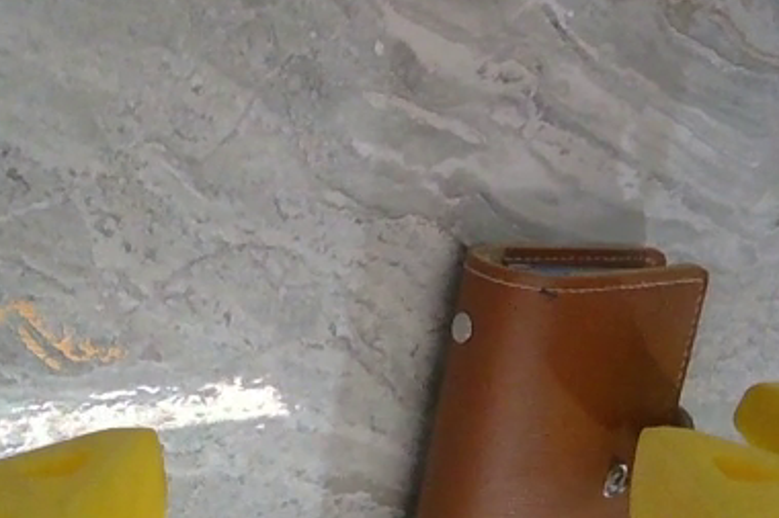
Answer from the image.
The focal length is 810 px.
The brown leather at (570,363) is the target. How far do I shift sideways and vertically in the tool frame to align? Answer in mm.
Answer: 38 mm to the right, 42 mm down
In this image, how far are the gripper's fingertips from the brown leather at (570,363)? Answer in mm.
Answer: Approximately 92 mm
